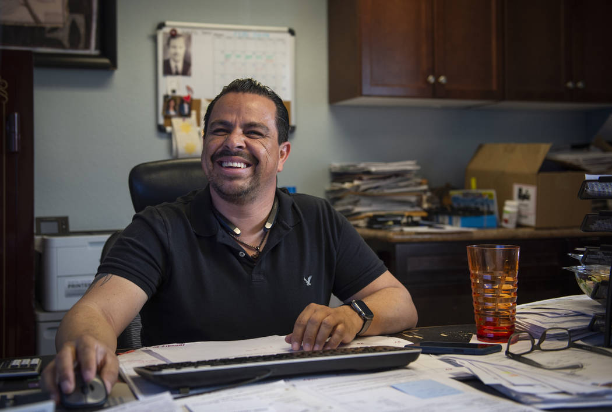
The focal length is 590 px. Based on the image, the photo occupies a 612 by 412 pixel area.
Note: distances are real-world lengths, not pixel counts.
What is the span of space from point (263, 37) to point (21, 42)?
1.09m

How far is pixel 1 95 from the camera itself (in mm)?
2283

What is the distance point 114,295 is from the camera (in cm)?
117

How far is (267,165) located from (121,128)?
1504mm

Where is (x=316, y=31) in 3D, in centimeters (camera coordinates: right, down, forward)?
(5, -90, 303)

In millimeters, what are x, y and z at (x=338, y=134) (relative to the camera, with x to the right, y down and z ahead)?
(169, -374, 3076)

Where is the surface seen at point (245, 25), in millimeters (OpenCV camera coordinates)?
(-299, -885, 2898)

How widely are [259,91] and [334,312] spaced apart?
27.1 inches

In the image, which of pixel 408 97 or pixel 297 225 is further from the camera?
pixel 408 97

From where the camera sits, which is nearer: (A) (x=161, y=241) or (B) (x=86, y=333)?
(B) (x=86, y=333)

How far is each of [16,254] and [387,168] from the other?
1678 mm

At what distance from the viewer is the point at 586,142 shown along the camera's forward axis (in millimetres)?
3293

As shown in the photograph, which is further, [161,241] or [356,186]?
[356,186]

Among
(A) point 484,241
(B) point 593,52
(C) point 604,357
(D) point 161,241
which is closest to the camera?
(C) point 604,357

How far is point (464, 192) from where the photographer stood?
116 inches

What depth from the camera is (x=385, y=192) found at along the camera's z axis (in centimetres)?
288

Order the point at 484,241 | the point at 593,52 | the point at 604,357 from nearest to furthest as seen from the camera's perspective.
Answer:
the point at 604,357 → the point at 484,241 → the point at 593,52

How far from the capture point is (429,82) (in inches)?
113

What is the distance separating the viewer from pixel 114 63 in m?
2.69

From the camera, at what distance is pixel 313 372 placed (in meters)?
0.88

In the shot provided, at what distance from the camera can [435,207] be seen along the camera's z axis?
308 cm

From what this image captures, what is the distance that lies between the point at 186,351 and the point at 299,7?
2.36 metres

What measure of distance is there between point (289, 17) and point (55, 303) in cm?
175
